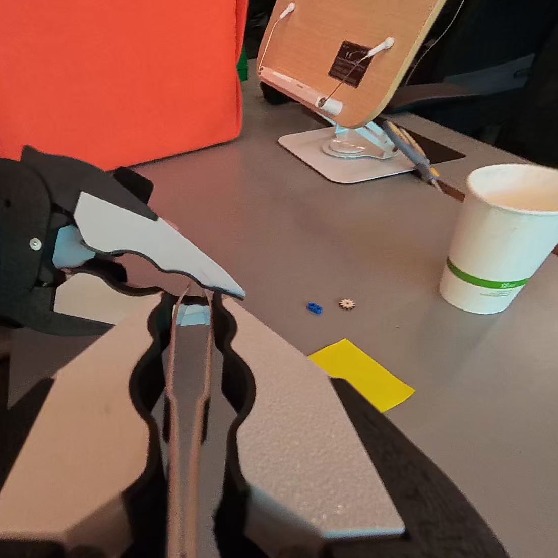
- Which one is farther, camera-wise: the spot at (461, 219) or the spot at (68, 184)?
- The spot at (461, 219)
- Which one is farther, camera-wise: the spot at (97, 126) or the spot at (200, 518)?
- The spot at (97, 126)
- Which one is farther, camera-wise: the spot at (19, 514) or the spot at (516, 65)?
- The spot at (516, 65)
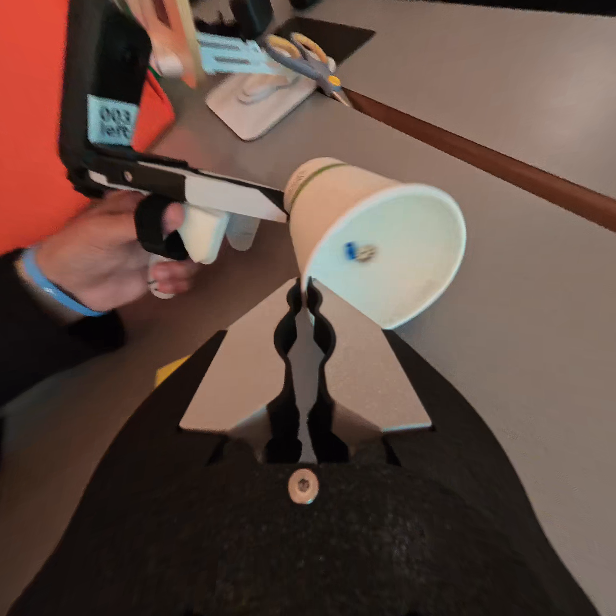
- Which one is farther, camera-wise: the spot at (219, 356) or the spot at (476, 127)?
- The spot at (476, 127)
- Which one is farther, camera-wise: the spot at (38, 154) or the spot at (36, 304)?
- The spot at (38, 154)
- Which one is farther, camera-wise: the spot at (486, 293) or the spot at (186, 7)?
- The spot at (186, 7)
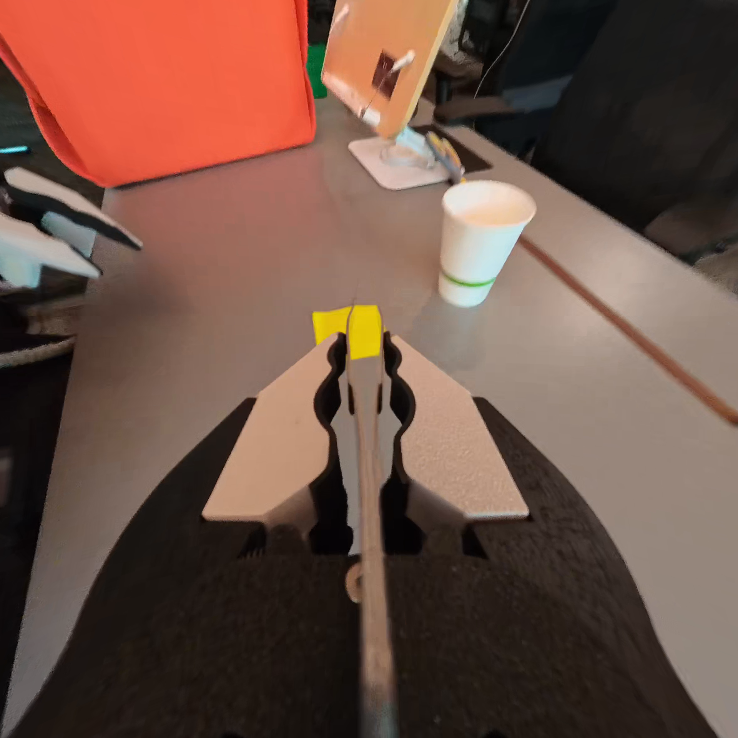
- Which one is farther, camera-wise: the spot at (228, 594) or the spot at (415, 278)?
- The spot at (415, 278)
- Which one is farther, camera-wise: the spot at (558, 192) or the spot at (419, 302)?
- The spot at (558, 192)
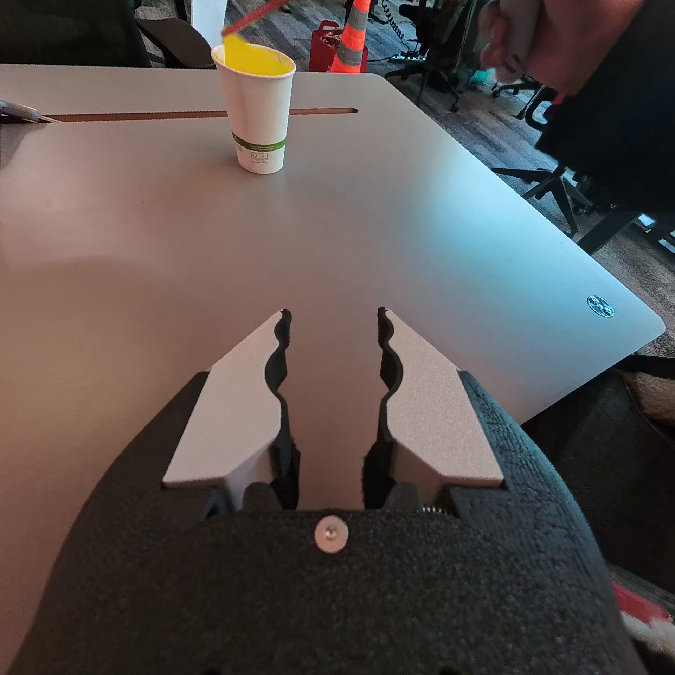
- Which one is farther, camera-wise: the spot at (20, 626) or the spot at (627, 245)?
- The spot at (627, 245)
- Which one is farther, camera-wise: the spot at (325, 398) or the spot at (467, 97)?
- The spot at (467, 97)
